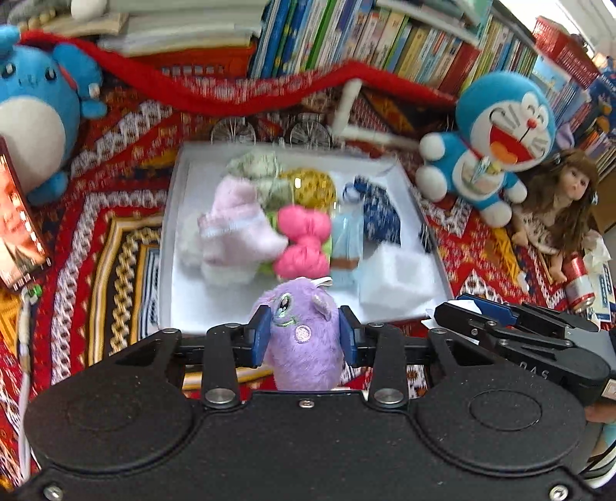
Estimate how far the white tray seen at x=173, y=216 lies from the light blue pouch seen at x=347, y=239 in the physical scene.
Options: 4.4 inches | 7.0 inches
7.0 inches
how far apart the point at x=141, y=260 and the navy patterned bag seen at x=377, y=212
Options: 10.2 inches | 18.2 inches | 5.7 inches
10.2 inches
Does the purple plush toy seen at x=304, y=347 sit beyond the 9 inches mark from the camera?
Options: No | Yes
No
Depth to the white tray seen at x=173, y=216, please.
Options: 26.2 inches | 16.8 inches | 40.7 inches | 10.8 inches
10.8 inches
